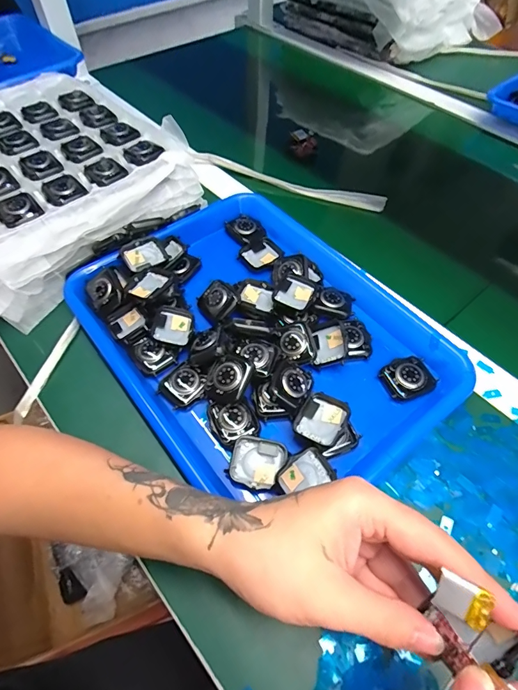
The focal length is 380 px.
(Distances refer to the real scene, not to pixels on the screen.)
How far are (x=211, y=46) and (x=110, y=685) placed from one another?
3.598 ft

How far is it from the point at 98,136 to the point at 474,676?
0.573m

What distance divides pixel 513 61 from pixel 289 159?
1.661 feet

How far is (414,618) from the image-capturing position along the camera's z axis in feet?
0.609

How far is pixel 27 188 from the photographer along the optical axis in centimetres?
40.5

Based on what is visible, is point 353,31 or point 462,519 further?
point 353,31

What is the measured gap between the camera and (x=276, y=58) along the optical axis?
0.853 m

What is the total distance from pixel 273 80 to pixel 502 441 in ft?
3.011

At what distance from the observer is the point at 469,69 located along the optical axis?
740 mm

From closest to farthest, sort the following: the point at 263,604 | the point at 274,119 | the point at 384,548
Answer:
the point at 263,604
the point at 384,548
the point at 274,119

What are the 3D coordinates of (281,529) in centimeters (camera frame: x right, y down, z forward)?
(1.1, 9.4, 19.5)

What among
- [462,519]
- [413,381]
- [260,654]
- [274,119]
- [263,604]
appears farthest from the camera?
[274,119]

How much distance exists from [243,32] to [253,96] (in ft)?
0.432

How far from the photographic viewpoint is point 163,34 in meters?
1.219

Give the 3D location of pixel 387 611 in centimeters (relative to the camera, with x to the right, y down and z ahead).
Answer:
(6.1, 12.7, 18.2)

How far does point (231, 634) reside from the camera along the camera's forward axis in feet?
0.830

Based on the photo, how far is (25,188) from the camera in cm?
40.5

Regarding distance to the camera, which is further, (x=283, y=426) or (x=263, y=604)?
(x=283, y=426)

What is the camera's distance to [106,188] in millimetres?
405

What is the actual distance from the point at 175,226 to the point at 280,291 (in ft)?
0.481

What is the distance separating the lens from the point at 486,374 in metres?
0.359

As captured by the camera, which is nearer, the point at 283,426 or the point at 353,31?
the point at 283,426

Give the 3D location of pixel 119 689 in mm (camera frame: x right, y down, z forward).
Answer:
(-135, 335, 371)
